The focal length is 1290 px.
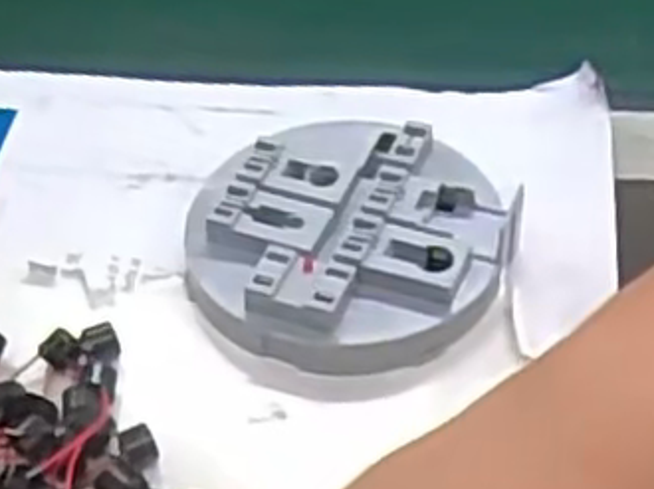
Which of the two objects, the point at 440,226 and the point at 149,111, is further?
the point at 149,111

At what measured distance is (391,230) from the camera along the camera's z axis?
411 mm

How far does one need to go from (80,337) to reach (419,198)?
11.8 cm

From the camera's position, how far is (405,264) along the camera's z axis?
402mm

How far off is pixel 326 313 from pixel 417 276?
31mm

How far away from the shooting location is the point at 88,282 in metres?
0.426

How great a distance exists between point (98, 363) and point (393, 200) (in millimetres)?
109

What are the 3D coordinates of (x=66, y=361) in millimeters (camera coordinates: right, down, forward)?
(-80, 36, 390)

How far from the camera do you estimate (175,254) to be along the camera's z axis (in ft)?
1.417

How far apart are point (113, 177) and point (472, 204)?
129 millimetres

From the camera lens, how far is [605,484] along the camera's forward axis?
0.752ft

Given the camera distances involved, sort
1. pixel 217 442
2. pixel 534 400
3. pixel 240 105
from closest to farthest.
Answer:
pixel 534 400 < pixel 217 442 < pixel 240 105

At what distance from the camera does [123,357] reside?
39.7 cm

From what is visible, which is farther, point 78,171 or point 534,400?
point 78,171

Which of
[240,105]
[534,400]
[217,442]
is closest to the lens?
[534,400]

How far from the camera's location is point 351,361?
0.397m

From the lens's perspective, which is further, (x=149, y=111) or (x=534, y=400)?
(x=149, y=111)

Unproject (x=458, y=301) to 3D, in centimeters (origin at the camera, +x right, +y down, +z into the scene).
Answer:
(4.0, 1.8, 40.1)

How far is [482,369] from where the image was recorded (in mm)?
395

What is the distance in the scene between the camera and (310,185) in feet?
1.409

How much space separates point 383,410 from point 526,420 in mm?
143

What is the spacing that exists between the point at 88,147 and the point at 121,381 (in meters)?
0.123

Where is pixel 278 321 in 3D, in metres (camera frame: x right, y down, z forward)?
(-0.015, 0.024, 0.393)
